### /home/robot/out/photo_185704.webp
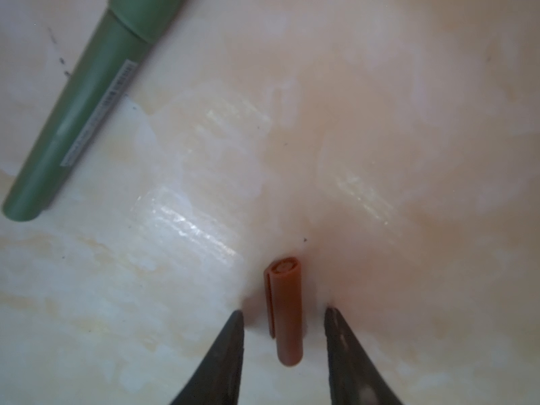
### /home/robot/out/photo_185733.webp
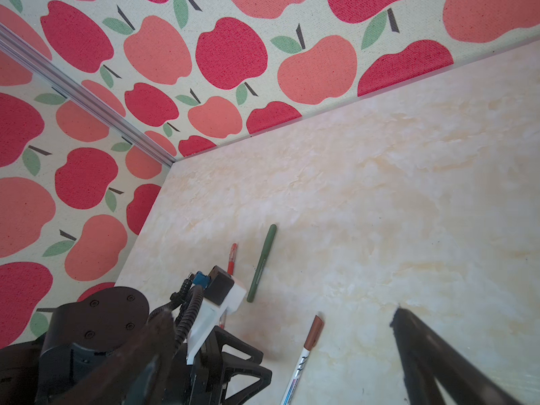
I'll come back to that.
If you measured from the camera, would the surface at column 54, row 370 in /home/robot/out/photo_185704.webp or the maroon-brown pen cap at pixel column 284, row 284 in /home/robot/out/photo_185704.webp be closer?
maroon-brown pen cap at pixel column 284, row 284 in /home/robot/out/photo_185704.webp
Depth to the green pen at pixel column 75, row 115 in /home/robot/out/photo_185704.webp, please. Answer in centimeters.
7.6
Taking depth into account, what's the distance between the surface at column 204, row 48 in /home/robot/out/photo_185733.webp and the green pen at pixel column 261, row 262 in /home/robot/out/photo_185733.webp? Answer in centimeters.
48.0
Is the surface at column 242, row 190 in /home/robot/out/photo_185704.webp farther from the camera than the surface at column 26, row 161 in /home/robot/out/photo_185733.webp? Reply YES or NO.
NO
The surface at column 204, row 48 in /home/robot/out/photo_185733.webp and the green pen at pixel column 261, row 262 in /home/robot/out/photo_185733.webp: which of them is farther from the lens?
surface at column 204, row 48 in /home/robot/out/photo_185733.webp
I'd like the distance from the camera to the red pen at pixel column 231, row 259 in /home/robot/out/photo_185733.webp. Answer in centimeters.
48.3
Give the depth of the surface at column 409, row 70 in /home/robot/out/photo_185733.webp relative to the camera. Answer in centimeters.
46.6
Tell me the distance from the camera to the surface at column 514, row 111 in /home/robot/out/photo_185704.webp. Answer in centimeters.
7.0
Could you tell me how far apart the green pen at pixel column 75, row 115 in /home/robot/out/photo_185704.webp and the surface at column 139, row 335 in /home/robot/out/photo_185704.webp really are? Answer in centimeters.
9.2
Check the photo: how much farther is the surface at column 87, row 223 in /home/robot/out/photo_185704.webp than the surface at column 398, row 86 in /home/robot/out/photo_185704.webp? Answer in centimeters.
2.6
